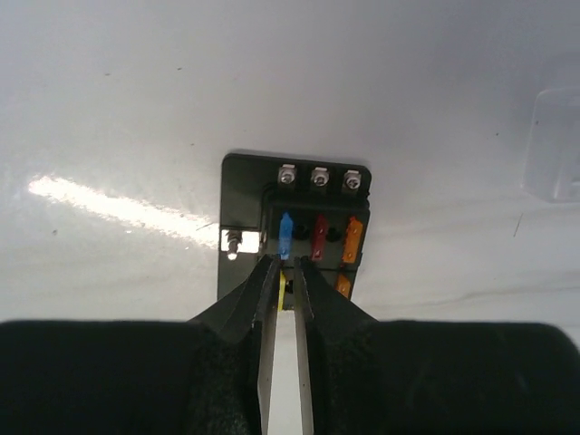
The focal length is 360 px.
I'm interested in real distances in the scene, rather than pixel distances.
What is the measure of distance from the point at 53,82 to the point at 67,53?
1.4 cm

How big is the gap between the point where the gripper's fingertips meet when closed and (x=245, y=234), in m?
0.036

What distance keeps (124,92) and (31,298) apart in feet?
0.419

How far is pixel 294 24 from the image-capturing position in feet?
0.466

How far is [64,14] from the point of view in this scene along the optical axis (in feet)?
0.446

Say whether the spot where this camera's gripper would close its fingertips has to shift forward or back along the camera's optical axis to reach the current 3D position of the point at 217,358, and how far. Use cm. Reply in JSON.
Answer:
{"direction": "back", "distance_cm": 10.5}

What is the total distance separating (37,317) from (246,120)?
163 mm

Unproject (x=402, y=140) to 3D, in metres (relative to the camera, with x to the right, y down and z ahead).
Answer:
(0.051, -0.037, 0.166)

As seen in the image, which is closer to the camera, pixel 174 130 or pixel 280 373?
pixel 174 130

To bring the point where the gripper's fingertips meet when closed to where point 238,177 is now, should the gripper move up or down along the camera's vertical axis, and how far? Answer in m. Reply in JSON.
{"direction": "up", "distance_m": 0.038}

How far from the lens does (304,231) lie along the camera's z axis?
15.9 cm

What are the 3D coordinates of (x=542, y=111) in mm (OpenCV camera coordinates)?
(116, -50, 163)

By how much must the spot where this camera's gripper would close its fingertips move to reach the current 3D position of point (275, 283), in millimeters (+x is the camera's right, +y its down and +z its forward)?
(-1, 4, -23)

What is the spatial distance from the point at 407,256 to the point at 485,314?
0.071 metres

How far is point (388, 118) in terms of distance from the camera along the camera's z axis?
0.161m

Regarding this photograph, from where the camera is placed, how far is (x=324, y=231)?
0.157 metres

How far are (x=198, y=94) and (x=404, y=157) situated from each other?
0.098m

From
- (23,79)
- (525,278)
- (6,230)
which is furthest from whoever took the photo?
(525,278)

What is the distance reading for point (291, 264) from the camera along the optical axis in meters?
0.164

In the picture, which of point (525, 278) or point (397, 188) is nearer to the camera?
point (397, 188)

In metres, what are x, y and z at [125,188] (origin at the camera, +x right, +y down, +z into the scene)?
(-0.079, -0.015, 0.168)

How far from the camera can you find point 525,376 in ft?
0.101

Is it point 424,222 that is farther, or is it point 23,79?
point 424,222

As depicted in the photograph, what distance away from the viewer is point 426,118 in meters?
0.162

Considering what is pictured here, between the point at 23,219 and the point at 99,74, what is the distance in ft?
0.273

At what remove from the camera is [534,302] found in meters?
0.215

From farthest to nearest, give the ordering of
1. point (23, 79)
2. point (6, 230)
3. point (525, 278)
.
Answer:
point (525, 278), point (6, 230), point (23, 79)
